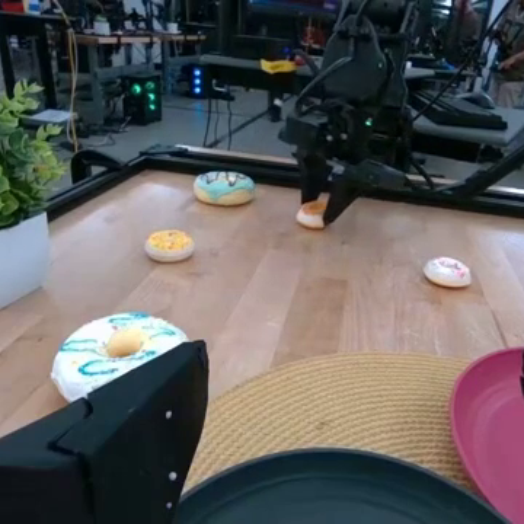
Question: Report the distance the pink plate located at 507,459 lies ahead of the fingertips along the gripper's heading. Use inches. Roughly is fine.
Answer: 5 inches in the pointing direction.

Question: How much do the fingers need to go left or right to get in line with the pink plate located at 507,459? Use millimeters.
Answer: That's 105 millimeters to the right.

